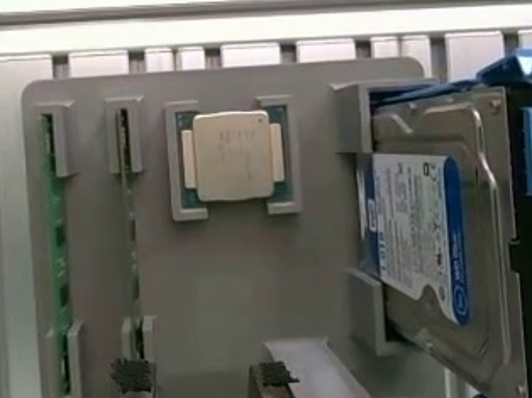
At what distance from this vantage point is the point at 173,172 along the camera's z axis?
328mm

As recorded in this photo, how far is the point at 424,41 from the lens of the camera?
1.189ft

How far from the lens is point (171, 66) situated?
342 mm

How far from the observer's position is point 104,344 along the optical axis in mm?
336

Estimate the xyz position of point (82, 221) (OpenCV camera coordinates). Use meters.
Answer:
(-0.093, 0.011, 0.331)

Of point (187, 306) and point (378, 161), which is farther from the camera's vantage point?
point (187, 306)

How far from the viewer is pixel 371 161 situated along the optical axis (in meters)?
0.32

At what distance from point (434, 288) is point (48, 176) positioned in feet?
0.58

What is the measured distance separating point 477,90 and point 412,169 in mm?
59

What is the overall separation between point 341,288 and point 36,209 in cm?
16.2

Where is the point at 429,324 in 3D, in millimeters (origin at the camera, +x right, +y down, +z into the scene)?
(63, 48, 277)

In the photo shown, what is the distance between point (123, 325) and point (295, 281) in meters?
0.09

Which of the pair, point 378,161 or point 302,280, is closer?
point 378,161

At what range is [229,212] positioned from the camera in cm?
34.3

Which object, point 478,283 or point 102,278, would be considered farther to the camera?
point 102,278

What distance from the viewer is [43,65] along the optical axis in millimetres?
330

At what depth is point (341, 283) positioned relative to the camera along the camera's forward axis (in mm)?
357
